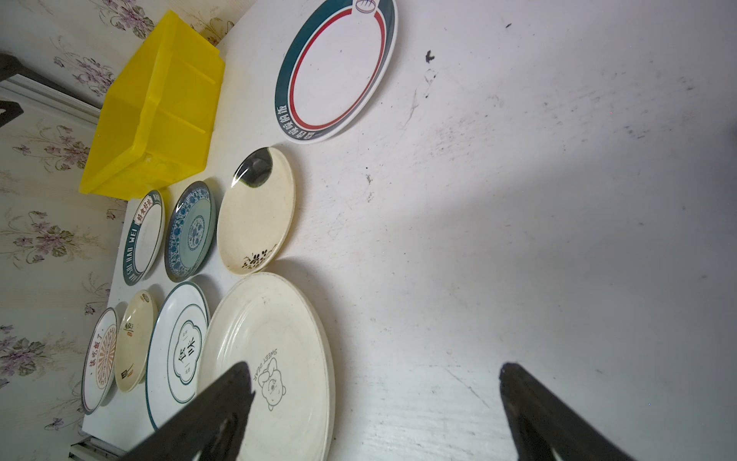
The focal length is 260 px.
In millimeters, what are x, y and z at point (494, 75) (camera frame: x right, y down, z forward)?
(93, -110, 199)

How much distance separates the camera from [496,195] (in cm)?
18.1

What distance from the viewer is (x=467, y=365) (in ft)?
0.556

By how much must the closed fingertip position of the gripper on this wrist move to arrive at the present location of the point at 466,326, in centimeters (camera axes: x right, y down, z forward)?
(6.4, 1.2, 8.0)

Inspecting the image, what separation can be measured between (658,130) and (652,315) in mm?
93

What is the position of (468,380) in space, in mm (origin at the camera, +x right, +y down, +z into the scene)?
(62, 92, 167)

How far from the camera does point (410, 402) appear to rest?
18.5 centimetres

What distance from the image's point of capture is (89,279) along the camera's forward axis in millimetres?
636

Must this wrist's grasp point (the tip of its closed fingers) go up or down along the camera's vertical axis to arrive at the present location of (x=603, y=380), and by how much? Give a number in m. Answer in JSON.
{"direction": "down", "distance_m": 0.024}

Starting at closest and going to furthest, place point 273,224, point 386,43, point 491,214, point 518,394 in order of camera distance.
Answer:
point 518,394 → point 491,214 → point 386,43 → point 273,224

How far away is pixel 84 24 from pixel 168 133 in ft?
1.373

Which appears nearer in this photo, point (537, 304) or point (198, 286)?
point (537, 304)

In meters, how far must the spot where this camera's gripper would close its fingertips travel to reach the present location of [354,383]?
0.137

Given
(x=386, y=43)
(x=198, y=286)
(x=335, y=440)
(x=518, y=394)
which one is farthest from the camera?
(x=198, y=286)

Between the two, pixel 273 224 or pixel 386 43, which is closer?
pixel 386 43

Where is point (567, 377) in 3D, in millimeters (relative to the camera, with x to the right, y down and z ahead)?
(107, 77, 142)

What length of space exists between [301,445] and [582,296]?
0.808ft

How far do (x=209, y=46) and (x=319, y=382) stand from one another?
0.560 meters

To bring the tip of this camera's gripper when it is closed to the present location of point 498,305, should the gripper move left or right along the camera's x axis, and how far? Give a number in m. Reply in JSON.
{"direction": "right", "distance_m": 0.081}

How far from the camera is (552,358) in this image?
0.147 meters

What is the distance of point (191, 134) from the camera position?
435 millimetres

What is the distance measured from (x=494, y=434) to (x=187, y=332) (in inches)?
15.77

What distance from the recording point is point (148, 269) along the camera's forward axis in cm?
47.2

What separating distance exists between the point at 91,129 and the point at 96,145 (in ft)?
0.673

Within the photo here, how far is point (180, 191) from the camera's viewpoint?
0.500 m

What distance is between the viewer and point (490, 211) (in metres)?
0.181
